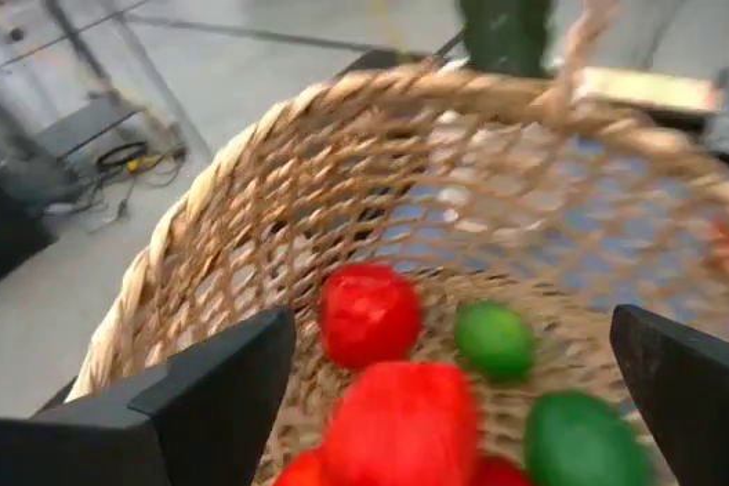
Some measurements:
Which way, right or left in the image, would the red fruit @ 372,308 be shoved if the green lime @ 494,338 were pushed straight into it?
Left.

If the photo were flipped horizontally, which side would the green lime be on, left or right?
Left.

